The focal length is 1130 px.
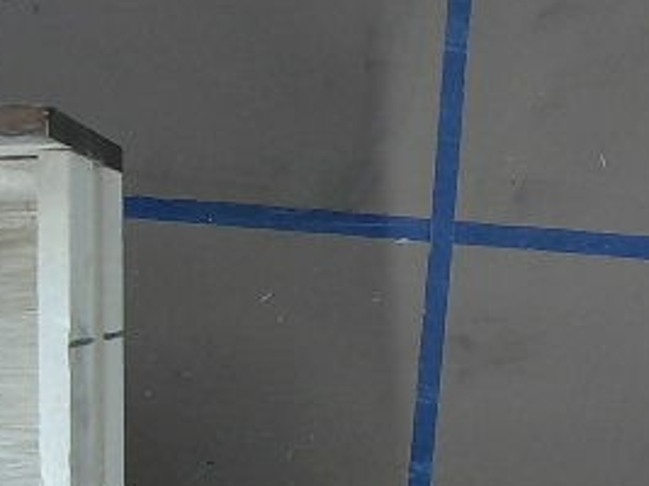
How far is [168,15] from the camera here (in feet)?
1.585

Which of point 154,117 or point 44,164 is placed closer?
point 44,164

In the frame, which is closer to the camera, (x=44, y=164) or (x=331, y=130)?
(x=44, y=164)

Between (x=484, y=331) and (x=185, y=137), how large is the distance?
0.152m

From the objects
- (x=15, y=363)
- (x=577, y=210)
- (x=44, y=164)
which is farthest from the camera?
(x=577, y=210)

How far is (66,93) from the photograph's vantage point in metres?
0.489

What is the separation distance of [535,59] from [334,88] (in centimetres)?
8.6

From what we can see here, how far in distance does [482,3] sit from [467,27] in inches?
0.46

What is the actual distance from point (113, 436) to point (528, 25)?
0.239 m

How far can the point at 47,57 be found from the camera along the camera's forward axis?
489 mm

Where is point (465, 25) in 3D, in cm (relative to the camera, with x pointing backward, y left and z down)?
(-47.3, -5.9, -9.1)

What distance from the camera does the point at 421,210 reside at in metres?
0.480

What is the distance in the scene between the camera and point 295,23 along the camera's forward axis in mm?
479

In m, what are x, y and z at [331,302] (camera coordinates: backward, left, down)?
(-0.486, -0.003, 0.026)

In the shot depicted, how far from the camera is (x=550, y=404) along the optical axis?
1.578 feet

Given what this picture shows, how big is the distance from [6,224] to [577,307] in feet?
0.776

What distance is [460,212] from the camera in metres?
0.479

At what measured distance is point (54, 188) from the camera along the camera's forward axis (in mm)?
332

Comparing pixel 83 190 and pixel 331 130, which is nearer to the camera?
pixel 83 190

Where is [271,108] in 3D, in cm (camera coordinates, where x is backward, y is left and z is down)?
(-48.2, 2.2, -5.7)

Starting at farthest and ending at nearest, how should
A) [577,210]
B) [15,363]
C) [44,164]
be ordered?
[577,210]
[15,363]
[44,164]

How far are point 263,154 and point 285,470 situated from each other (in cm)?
13.7

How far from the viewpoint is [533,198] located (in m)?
0.476
